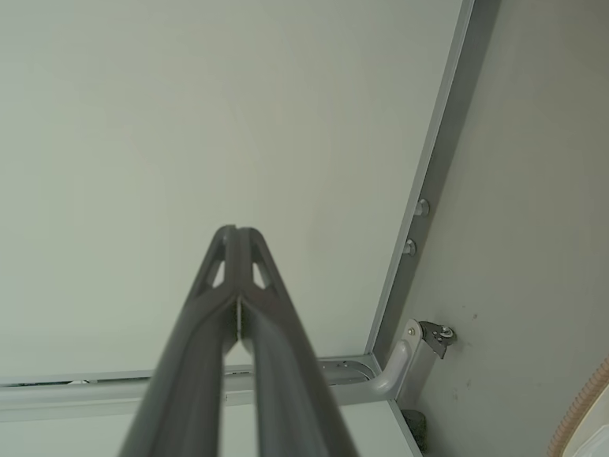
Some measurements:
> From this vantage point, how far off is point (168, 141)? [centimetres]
I'd estimate 60.8 cm.
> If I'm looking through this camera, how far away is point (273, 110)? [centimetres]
It's about 62.7 cm away.
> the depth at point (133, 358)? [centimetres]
Approximately 83.1 cm.
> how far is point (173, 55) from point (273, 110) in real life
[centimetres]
Best guess: 18.1 cm.
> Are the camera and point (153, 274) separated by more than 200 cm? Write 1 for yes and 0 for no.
0
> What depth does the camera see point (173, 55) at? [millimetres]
542 mm or so.
